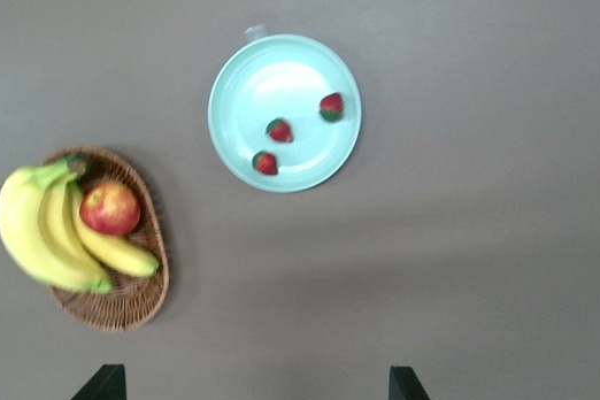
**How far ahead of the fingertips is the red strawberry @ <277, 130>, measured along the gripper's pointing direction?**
Roughly 424 mm.

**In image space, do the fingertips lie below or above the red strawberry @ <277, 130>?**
Below.

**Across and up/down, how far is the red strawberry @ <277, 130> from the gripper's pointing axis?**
Left: 3 mm; up: 125 mm.

